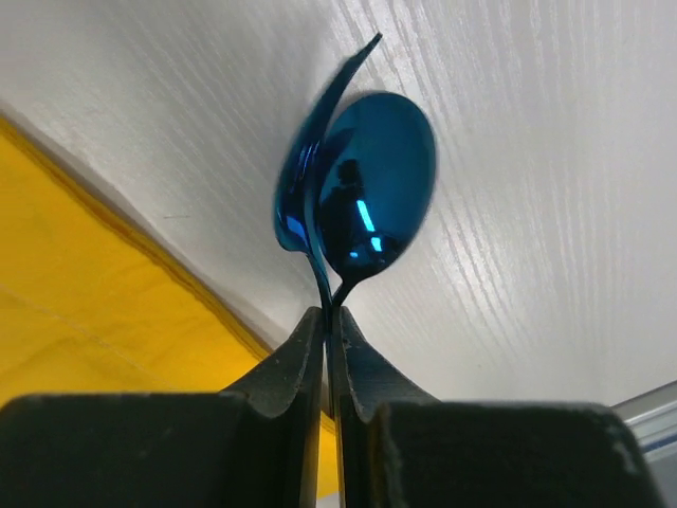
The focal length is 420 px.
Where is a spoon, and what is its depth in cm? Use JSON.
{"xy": [377, 189], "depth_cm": 12.7}
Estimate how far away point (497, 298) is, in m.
0.18
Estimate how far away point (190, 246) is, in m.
0.13
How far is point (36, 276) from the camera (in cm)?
12.8
